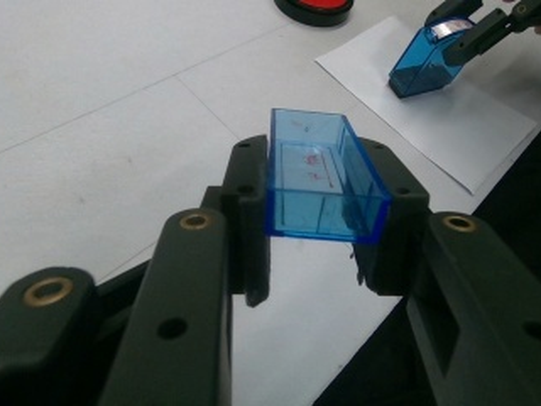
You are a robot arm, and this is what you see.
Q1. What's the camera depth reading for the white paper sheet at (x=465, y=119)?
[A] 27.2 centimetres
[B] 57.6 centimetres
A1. [A] 27.2 centimetres

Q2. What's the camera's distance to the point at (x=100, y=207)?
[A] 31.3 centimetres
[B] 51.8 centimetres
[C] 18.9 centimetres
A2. [C] 18.9 centimetres

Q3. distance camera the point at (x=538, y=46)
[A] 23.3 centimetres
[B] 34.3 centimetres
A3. [B] 34.3 centimetres

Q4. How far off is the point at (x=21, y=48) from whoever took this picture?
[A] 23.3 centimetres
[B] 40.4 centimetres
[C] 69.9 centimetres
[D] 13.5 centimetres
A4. [A] 23.3 centimetres

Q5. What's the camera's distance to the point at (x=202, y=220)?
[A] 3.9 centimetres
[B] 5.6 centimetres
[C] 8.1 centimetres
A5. [C] 8.1 centimetres

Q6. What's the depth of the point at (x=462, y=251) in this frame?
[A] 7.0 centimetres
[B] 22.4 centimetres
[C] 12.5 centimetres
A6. [A] 7.0 centimetres

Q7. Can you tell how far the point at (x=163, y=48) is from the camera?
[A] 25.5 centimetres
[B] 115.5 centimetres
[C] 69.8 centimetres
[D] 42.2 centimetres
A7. [A] 25.5 centimetres

